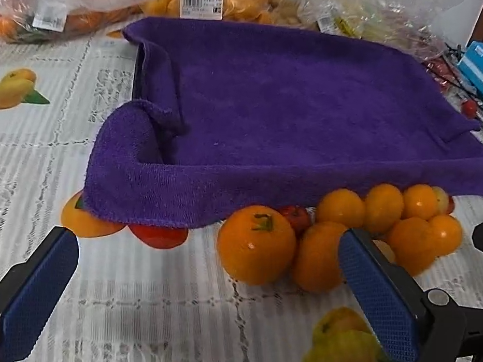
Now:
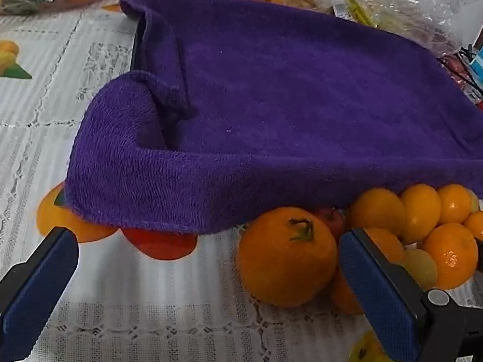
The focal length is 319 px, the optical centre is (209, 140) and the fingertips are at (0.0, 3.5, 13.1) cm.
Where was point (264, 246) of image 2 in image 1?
[234, 236]
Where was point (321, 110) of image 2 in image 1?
[299, 121]
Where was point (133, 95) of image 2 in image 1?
[135, 119]
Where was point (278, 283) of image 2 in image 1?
[245, 264]
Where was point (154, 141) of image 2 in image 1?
[151, 156]
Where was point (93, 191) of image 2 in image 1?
[105, 196]
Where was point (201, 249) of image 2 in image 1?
[191, 240]
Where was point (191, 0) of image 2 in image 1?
[185, 27]
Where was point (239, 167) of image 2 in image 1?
[216, 175]
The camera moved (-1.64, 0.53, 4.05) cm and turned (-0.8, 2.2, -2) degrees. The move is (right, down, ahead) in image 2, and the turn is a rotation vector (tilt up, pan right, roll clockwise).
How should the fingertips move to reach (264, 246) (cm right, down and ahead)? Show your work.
Match in image 1: (234, 236)
Lens distortion: small
Without the rotation = (234, 236) rotated by (0.8, -2.2, 2) degrees = (218, 232)
Parallax in x = 218 - 264 = -46 px
Pixels from centre = 218 - 209 = 9 px
Depth = (focal length × move right - pixels from centre × move ahead) / parallax = (319 × (-1.64) - 9 × 4.05) / (-46) = (-523.16 - 36.45) / (-46) = -559.61 / (-46) = 12.2 cm
Right of the camera ≈ 2.2 cm
Down from the camera ≈ 4.3 cm
Offset = (right, down, depth) - fingertips = (2.2, 4.3, 12.2) - (0.0, 3.5, 13.1) = (2.2, 0.8, -0.9) cm
Would closing now pinch that exact spot? maybe
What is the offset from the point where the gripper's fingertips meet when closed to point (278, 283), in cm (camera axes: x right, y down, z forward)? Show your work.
Match in image 1: (245, 264)
Lens distortion: large, but it has little effect on this depth
Without the rotation = (245, 264) rotated by (0.8, -2.2, 2) degrees = (228, 259)
Parallax in x = 228 - 278 = -50 px
Pixels from centre = 228 - 209 = 19 px
Depth = (focal length × move right - pixels from centre × move ahead) / parallax = (319 × (-1.64) - 19 × 4.05) / (-50) = (-523.16 - 76.95) / (-50) = -600.11 / (-50) = 12.0 cm
Right of the camera ≈ 2.8 cm
Down from the camera ≈ 5.9 cm
Offset = (right, down, depth) - fingertips = (2.8, 5.9, 12.0) - (0.0, 3.5, 13.1) = (2.8, 2.4, -1.1) cm
Would closing now pinch that exact spot? no
